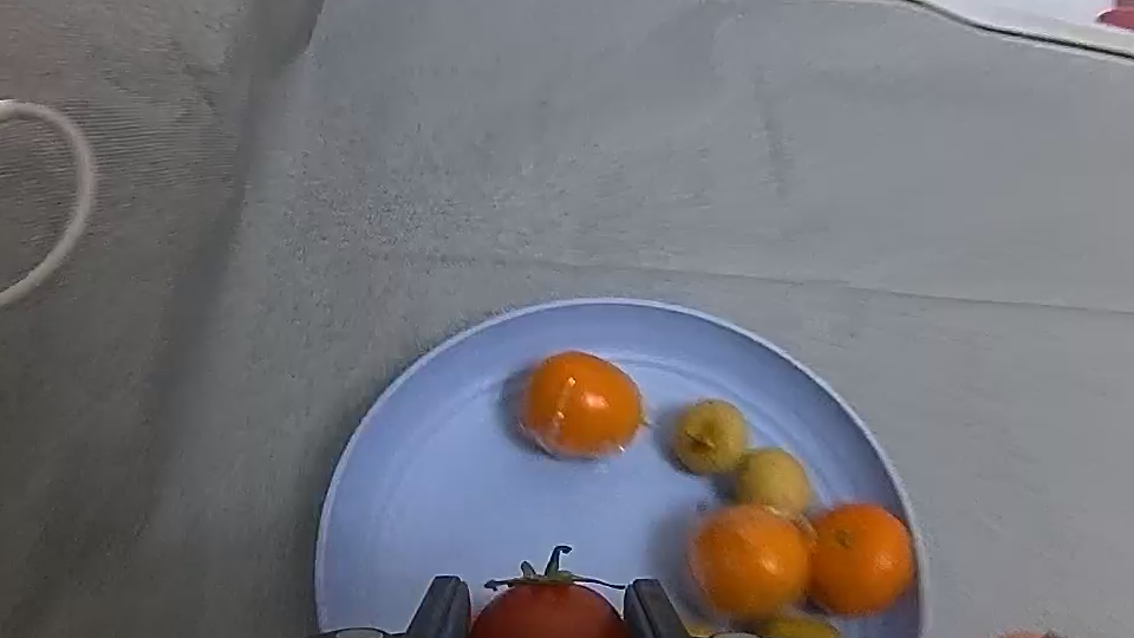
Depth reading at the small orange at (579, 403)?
11.0 inches
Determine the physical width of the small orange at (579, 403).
1.5 inches
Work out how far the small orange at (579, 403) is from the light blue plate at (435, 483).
2.1 inches
